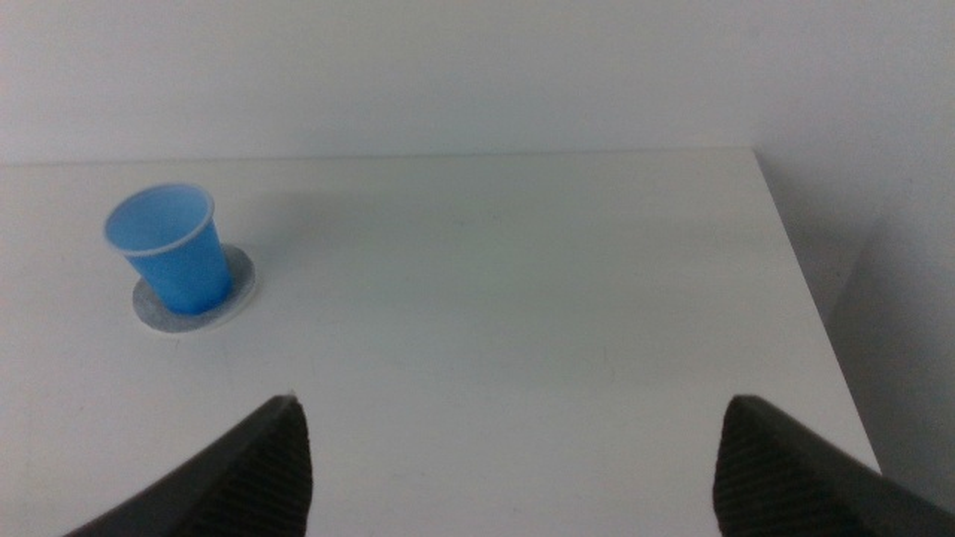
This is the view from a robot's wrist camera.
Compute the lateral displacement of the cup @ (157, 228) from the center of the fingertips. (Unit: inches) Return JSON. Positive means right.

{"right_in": -9.1}

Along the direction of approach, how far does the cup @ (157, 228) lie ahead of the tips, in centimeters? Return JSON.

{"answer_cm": 35.1}

